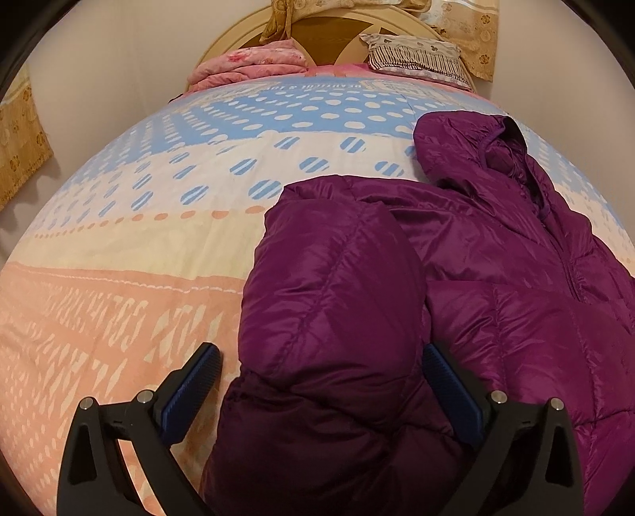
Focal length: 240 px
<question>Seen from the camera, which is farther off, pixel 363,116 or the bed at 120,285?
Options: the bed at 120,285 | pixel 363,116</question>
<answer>pixel 363,116</answer>
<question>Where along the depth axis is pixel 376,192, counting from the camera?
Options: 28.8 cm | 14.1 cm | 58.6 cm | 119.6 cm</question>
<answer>14.1 cm</answer>
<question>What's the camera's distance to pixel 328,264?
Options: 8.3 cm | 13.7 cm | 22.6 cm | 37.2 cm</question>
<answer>8.3 cm</answer>
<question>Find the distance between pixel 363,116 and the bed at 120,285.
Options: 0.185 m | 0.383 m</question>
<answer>0.383 m</answer>
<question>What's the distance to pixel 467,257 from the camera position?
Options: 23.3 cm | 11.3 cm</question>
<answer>11.3 cm</answer>
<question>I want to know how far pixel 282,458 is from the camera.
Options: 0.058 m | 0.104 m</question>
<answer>0.058 m</answer>
